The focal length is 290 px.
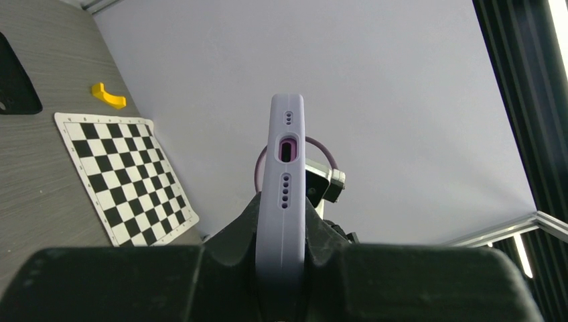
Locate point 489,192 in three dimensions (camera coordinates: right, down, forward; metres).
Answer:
(0.587, 0.089, 0.818)

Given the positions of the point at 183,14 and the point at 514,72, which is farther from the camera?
the point at 514,72

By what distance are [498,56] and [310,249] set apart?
8.861 feet

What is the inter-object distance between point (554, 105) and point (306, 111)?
2380 mm

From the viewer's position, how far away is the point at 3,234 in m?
0.390

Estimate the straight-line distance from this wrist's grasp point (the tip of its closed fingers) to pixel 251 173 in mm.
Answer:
721

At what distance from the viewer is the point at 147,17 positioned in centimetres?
79.5

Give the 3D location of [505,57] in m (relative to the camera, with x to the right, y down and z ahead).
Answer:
(1.634, -0.769, 2.111)

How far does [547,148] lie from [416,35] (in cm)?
229.4

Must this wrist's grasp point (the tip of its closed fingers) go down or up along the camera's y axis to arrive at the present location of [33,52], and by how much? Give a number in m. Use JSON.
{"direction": "up", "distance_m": 0.228}

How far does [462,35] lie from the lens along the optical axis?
2.427 feet

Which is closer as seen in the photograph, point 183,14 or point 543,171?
point 183,14

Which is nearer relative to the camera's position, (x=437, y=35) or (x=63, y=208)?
(x=63, y=208)

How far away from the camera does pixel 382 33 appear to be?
754 mm

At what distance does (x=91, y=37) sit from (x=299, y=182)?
87.7cm

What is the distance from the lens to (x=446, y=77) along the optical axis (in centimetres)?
76.4

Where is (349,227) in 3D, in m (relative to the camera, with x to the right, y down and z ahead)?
(0.199, 0.197, 0.873)

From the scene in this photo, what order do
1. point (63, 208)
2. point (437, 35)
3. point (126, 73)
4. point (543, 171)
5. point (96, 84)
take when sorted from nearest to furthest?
1. point (63, 208)
2. point (96, 84)
3. point (437, 35)
4. point (126, 73)
5. point (543, 171)

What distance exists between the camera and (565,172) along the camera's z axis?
90.07 inches

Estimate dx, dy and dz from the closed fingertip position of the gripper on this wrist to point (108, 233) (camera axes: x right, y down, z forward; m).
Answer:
(-0.335, 0.119, 0.404)

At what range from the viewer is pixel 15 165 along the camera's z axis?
43.9 centimetres

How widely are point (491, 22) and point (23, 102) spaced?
267.1cm

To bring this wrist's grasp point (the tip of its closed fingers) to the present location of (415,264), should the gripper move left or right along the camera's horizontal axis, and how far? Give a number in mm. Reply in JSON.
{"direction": "right", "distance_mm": 18}

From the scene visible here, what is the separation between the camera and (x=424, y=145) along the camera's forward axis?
80.6 cm

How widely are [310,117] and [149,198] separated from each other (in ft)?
1.547

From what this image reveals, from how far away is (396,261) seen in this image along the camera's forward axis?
0.033m

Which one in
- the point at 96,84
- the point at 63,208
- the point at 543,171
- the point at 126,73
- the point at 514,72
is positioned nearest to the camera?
the point at 63,208
